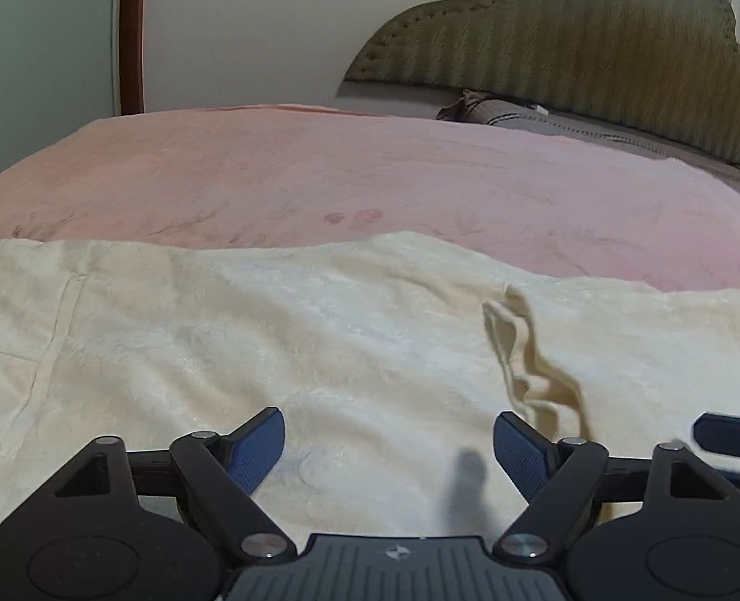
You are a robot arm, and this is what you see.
Say which is more distant from the camera: point (x=543, y=374) or point (x=171, y=145).
Point (x=171, y=145)

What is the true 3D distance from point (x=284, y=458) to point (x=515, y=119)?
1.143 metres

Which is nearer to us in this shot, point (x=515, y=119) or point (x=30, y=320)?
Point (x=30, y=320)

Tell me whether point (x=284, y=458) is closer to the camera than point (x=676, y=297).
Yes

